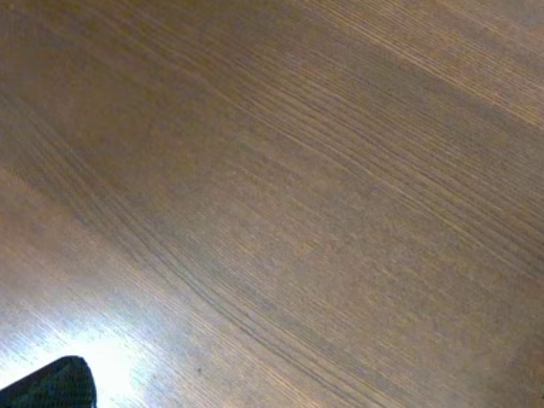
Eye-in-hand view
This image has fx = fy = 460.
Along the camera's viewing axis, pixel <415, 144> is 37.3 cm out.
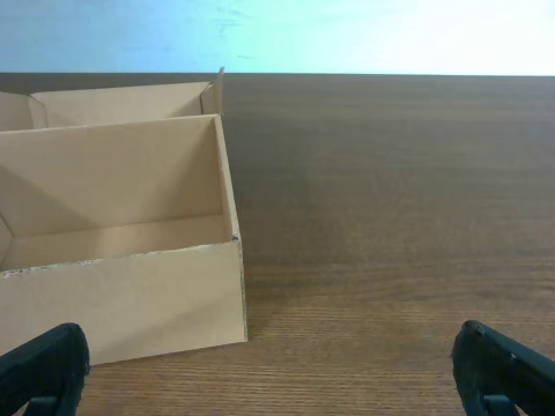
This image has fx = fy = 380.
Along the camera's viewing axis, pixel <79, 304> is 19.3 cm out.
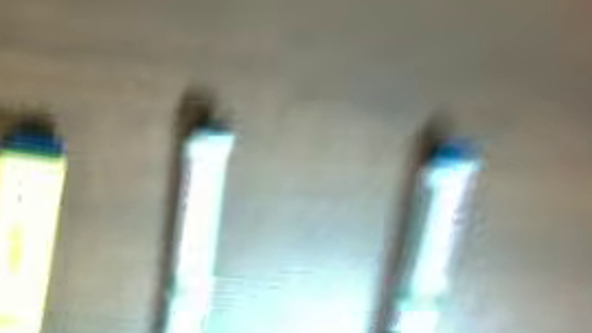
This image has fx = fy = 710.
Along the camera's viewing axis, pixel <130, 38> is 27.0 cm out.
